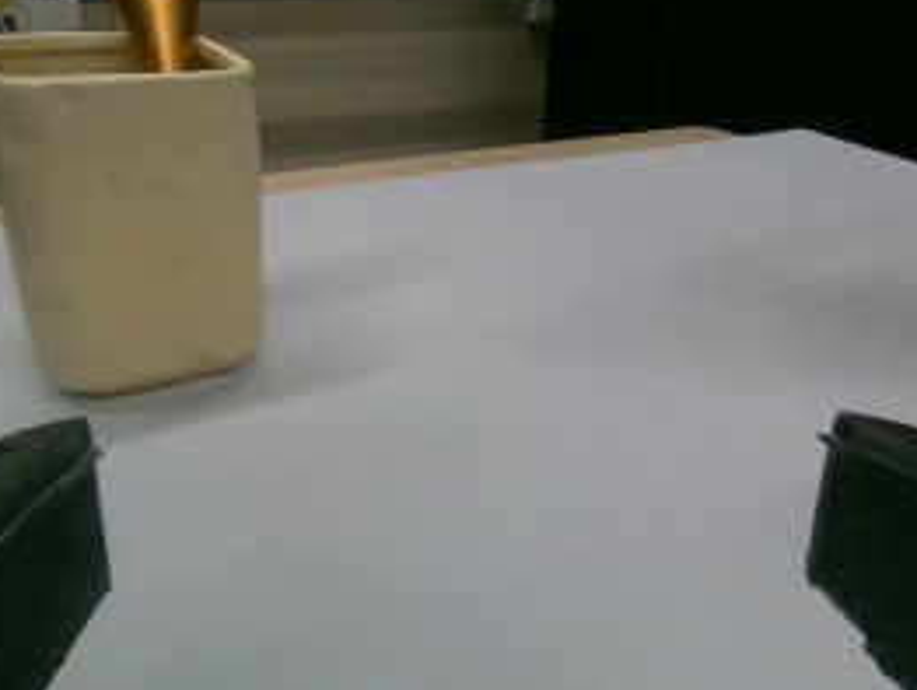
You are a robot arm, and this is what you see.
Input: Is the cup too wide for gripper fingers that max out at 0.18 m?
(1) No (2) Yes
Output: (1) No
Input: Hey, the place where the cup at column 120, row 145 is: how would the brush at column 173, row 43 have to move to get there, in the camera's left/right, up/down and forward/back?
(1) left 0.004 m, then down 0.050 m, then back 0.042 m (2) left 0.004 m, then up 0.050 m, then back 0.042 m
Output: (1) left 0.004 m, then down 0.050 m, then back 0.042 m
